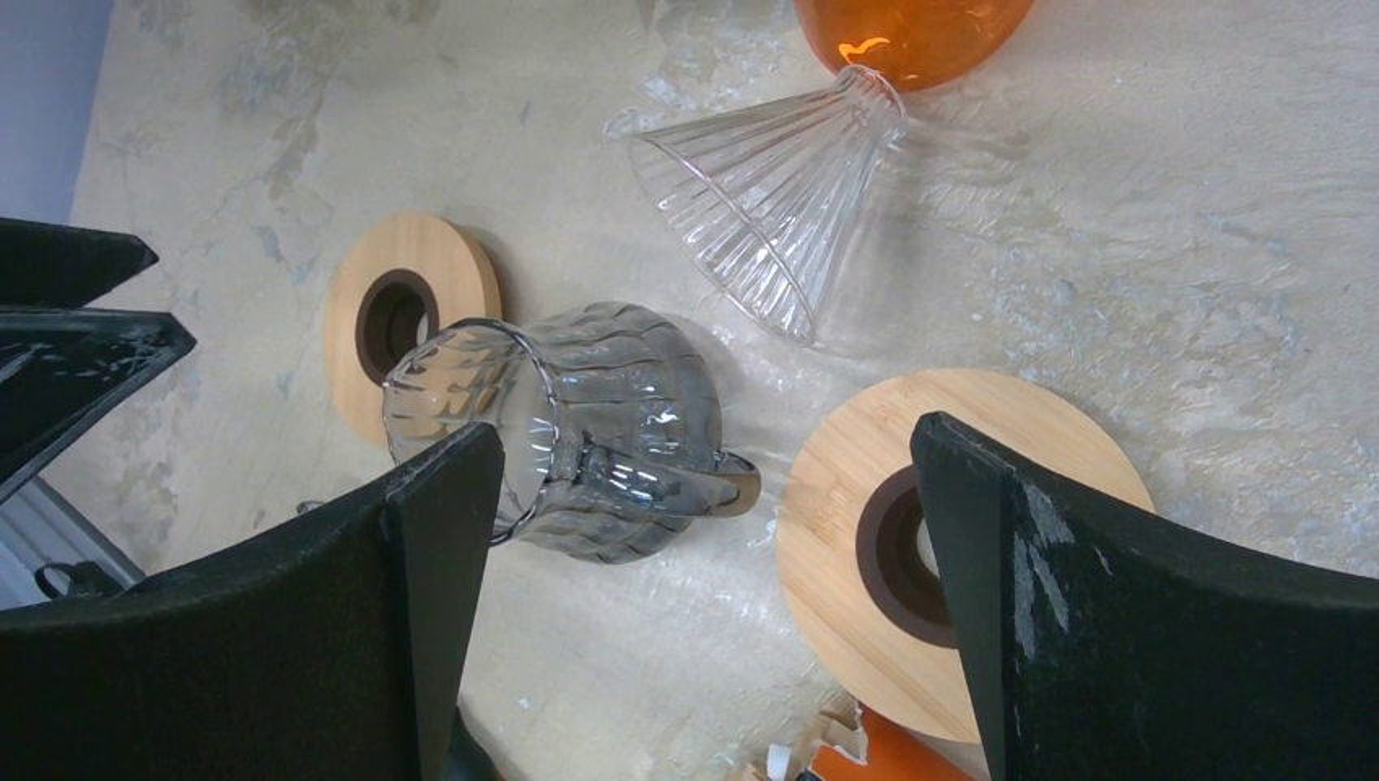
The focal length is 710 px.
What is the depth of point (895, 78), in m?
0.259
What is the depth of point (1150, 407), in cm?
22.4
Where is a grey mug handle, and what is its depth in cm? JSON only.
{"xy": [662, 488], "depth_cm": 22.0}
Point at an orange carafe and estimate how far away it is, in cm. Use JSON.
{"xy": [916, 39], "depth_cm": 23.9}
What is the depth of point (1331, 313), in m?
0.205
